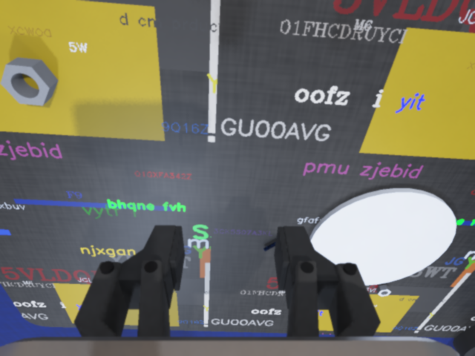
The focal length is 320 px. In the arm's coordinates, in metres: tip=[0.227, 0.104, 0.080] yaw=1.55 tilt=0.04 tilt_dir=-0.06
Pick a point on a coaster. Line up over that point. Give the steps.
Coaster: at (387, 233)
Spot straight below the gripper: (230, 152)
Offset right in the image ~ 0.112 m
Offset up in the image ~ -0.066 m
Image right, in the arm's axes = (cos(yaw), sin(yaw)) = (cos(1.55), sin(1.55)) = (0.021, 1.000)
Image up, in the arm's axes = (-sin(yaw), cos(yaw)) = (-1.000, 0.021)
Move = offset right * image right + offset up * image up = 0.112 * (0.021, 1.000) + (-0.066) * (-1.000, 0.021) = (0.068, 0.111) m
Goal = tip + move = (0.227, 0.104) + (0.068, 0.111) = (0.295, 0.215) m
Distance to move = sqrt(0.068**2 + 0.111**2) = 0.130 m
Already lined up (within 0.02 m)? 0.130 >= 0.02, so no
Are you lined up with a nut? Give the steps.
Nut: at (24, 89)
Spot straight below the gripper: (230, 152)
Offset right in the image ~ -0.103 m
Offset up in the image ~ 0.039 m
Image right, in the arm's axes = (cos(yaw), sin(yaw)) = (cos(1.55), sin(1.55)) = (0.021, 1.000)
Image up, in the arm's axes = (-sin(yaw), cos(yaw)) = (-1.000, 0.021)
Move = offset right * image right + offset up * image up = -0.103 * (0.021, 1.000) + 0.039 * (-1.000, 0.021) = (-0.041, -0.102) m
Goal = tip + move = (0.227, 0.104) + (-0.041, -0.102) = (0.186, 0.002) m
Distance to move = sqrt((-0.041)**2 + (-0.102)**2) = 0.110 m
Lined up (within 0.02 m)? 0.110 >= 0.02, so no
